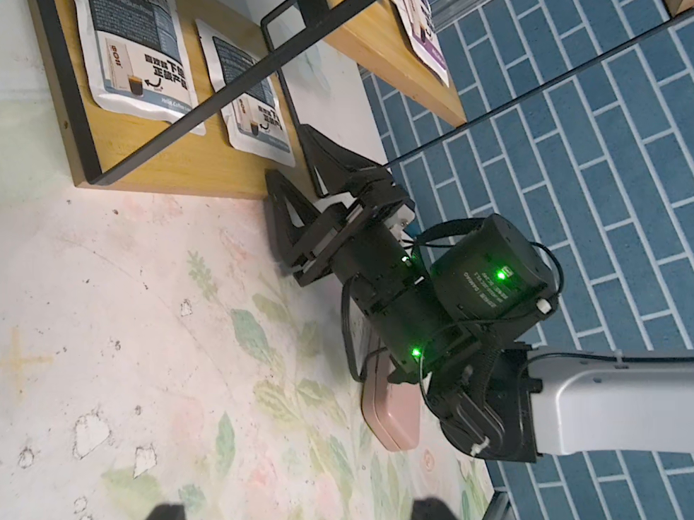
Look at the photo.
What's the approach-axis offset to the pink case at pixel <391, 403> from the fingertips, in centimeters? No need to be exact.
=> 27 centimeters
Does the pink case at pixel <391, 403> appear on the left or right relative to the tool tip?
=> right
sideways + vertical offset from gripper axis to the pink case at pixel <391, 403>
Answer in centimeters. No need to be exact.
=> 9 centimeters to the right, 25 centimeters down
